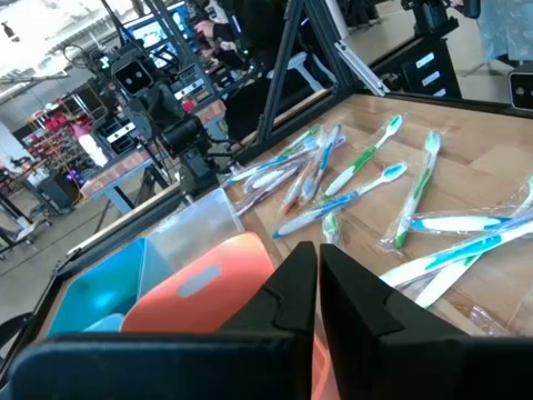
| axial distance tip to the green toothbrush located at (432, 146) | 34 centimetres |
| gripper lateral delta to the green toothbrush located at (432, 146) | Right by 17 centimetres |
